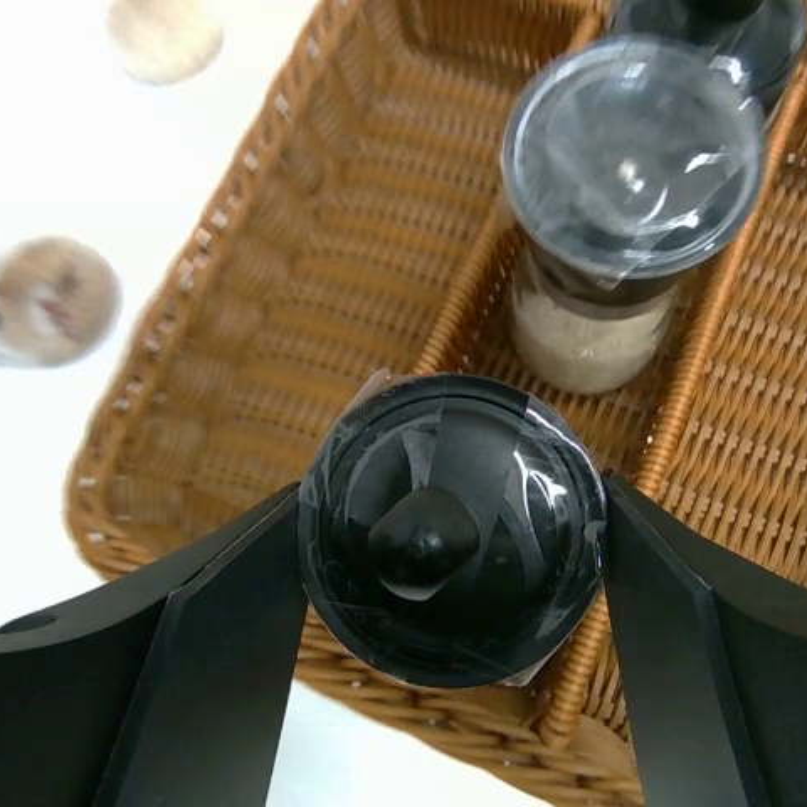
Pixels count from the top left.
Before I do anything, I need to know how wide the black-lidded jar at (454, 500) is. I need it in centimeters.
I'd estimate 5.9 centimetres.
